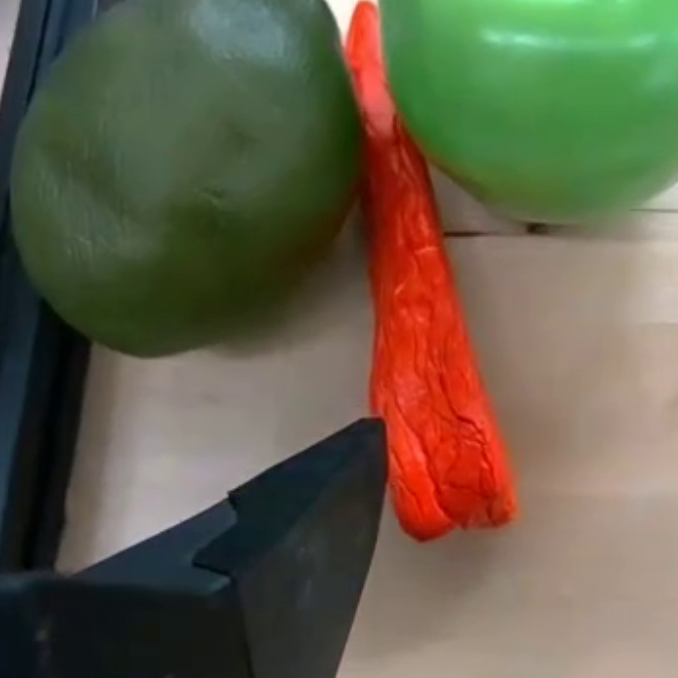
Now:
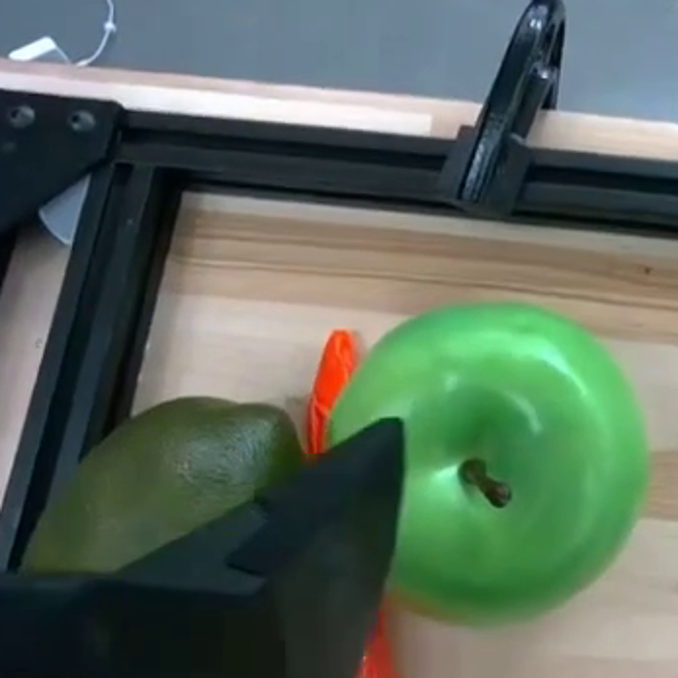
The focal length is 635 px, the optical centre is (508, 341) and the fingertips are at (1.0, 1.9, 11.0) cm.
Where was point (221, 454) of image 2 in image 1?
[249, 32]
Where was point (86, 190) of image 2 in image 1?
out of view
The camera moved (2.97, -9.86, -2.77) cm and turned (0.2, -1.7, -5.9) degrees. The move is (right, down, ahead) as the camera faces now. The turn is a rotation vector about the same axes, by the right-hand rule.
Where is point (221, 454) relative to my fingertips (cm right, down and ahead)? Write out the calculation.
Same point in image 1: (249, 32)
Lens distortion: small
Without the rotation = (249, 32) rotated by (-0.2, 1.7, 5.9) degrees = (304, 14)
Shift in y = 14 − 454 = -440 px
Pixels from centre = 14 − 341 = -327 px
Depth = (focal length × move down − pixels from centre × move ahead) / shift = (635 × (-9.86) − (-327) × (-2.77)) / (-440) = (-6261.1 − 905.79) / (-440) = -7166.89 / (-440) = 16.3 cm
Right of the camera = (x − centre x) × depth / focal length = (221 − 508) × 16.3 / 635 = -7.4 cm
Down from the camera = (y − centre y) × depth / focal length = (454 − 341) × 16.3 / 635 = 2.9 cm
Offset = (right, down, depth) − fingertips = (-7.4, 2.9, 16.3) − (1.0, 1.9, 11.0) = (-8.4, 1.0, 5.3) cm
Between the fingers? no
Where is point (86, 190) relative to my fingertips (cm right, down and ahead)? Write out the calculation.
Same point in image 1: out of view, so can't triangulate
Depth by eye ≈ 21.2 cm
Right of the camera ≈ -14.3 cm
Down from the camera ≈ -5.1 cm
Offset = (right, down, depth) − fingertips = (-14.3, -5.1, 21.2) − (1.0, 1.9, 11.0) = (-15.3, -7.0, 10.2) cm
Between the fingers? no
